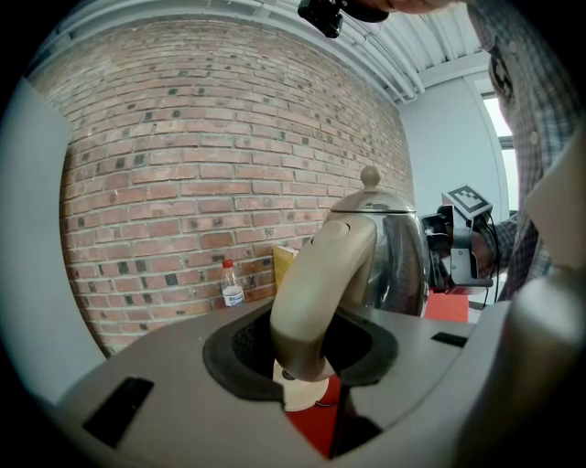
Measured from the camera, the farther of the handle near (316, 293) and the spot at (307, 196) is the spot at (307, 196).
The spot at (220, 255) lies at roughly 17.2 in from the camera.
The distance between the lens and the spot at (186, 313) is 14.7 in.
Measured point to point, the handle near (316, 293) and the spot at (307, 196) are 22.2 in apart.
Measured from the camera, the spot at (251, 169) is 18.5 in away.
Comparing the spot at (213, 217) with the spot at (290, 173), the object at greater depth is the spot at (290, 173).
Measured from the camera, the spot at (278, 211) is 21.1 in away.
